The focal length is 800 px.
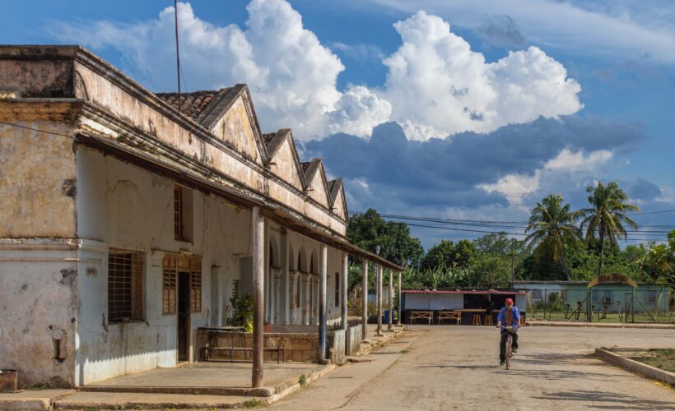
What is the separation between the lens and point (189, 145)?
17562 millimetres

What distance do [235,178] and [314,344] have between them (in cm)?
514

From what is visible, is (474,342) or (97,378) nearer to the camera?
(97,378)

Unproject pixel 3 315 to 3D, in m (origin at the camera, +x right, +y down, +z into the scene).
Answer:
(-5.03, 1.66, 12.12)

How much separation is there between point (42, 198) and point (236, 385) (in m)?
4.18

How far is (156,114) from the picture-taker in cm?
1573

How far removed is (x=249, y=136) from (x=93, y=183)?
32.3ft

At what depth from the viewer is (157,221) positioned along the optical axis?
15.4 metres

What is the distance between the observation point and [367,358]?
20.4 m

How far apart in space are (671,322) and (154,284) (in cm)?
3689

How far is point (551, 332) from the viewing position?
3488 cm

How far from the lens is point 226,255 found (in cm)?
1977

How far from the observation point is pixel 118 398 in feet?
37.9

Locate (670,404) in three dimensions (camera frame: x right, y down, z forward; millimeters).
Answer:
(5061, 3034, 12227)

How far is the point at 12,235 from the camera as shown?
12.2 m

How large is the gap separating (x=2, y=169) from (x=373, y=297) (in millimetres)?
50952

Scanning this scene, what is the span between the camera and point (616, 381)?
15477 millimetres

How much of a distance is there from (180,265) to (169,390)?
4.89m

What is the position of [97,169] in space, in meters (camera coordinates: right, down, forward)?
(-3.87, -0.58, 12.98)

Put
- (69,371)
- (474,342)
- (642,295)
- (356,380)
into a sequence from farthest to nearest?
(642,295) → (474,342) → (356,380) → (69,371)

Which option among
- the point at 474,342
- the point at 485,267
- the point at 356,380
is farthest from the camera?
the point at 485,267

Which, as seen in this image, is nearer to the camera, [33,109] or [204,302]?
[33,109]

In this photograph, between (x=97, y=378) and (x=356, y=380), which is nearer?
(x=97, y=378)
